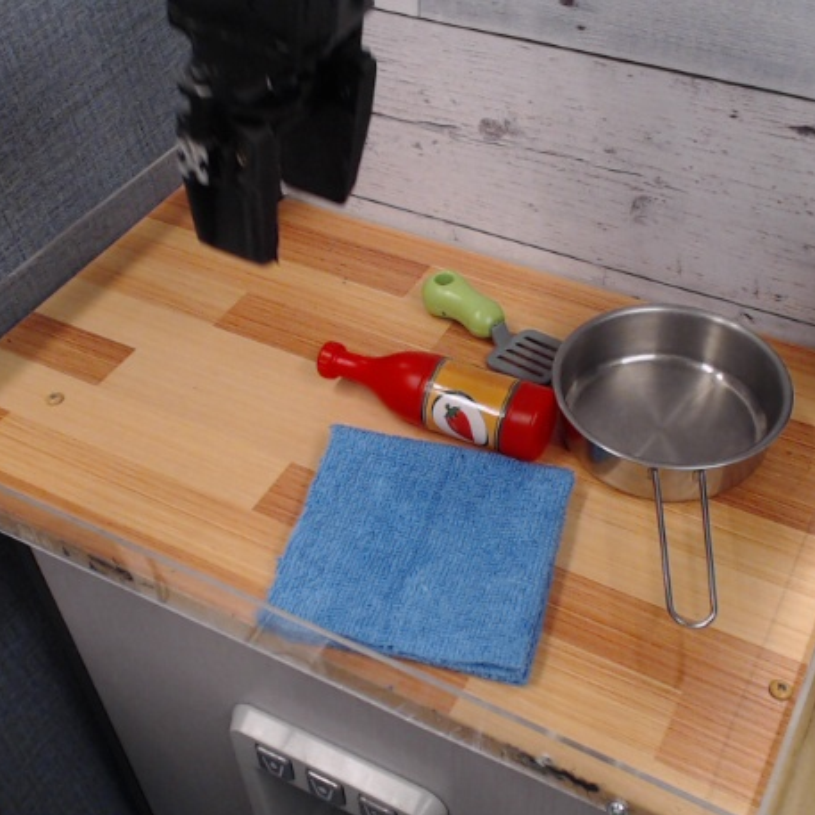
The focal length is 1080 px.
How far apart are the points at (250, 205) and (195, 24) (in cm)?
6.0
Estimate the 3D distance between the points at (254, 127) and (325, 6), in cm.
4.7
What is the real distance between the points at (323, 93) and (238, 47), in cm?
4.4
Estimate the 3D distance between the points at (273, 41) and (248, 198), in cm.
4.8
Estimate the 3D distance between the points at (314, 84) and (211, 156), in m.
0.061
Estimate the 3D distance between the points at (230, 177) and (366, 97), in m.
0.073
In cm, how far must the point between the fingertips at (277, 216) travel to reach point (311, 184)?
2.7
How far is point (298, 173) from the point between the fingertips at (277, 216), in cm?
2.8
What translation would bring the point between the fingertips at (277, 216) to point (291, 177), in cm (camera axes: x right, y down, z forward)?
0.2, -1.9, 2.1
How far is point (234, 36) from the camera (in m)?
0.334
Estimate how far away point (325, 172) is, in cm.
39.6
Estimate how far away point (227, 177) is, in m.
0.331
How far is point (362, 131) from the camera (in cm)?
38.7
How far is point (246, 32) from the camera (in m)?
0.331
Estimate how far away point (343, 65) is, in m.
0.374
